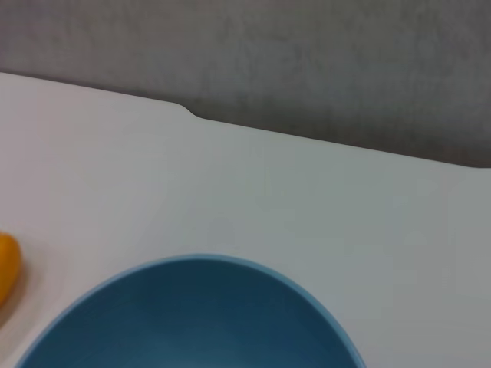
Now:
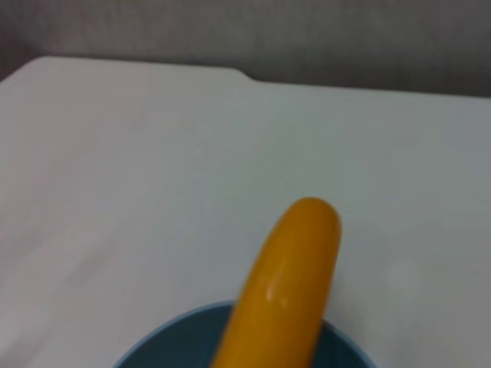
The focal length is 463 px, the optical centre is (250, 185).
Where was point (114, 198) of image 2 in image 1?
[44, 215]
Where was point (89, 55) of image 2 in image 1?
[30, 73]
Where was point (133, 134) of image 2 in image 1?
[71, 154]
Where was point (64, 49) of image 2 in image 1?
[4, 64]
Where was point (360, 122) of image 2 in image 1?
[293, 164]
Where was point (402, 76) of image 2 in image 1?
[332, 128]
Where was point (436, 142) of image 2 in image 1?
[357, 189]
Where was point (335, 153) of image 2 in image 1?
[268, 190]
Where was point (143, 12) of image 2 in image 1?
[93, 39]
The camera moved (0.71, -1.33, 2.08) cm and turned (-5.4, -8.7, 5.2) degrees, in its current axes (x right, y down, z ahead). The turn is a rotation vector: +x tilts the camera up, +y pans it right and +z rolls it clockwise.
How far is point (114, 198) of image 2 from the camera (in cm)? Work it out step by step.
In image 1: (44, 215)
Lens distortion: small
With the camera's turn undone = (44, 215) rotated by (5.4, 8.7, -5.2) degrees = (125, 185)
Disparity in y = 185 - 198 = -13 px
Pixels from centre = 185 - 185 = 0 px
Depth = (focal length · move down - pixels from centre · move ahead) / disparity = (463 · (-1.33) - 0 · 2.08) / (-13) = (-615.79 - 0) / (-13) = -615.79 / (-13) = 47.4 cm
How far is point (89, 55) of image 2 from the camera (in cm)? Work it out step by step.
In image 1: (30, 73)
Lens distortion: small
With the camera's turn undone = (30, 73) rotated by (5.4, 8.7, -5.2) degrees = (96, 51)
Disparity in x = 96 - 89 = 7 px, too small to triangulate
Depth ≈ 77.2 cm
